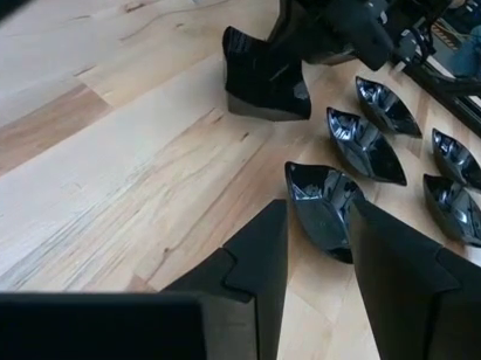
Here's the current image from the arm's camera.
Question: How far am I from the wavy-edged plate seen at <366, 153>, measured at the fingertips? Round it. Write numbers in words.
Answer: twenty-nine centimetres

